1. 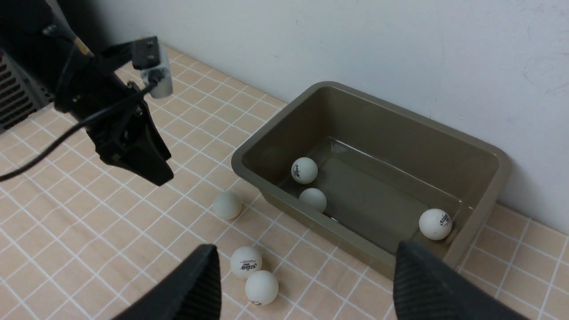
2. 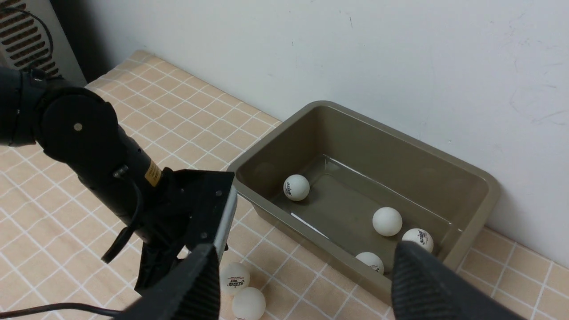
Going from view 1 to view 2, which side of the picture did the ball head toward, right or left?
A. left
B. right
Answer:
B
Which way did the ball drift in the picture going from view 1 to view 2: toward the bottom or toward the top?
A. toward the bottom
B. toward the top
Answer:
B
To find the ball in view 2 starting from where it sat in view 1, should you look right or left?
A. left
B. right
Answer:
B
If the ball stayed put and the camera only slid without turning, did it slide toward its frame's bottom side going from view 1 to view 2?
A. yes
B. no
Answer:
A
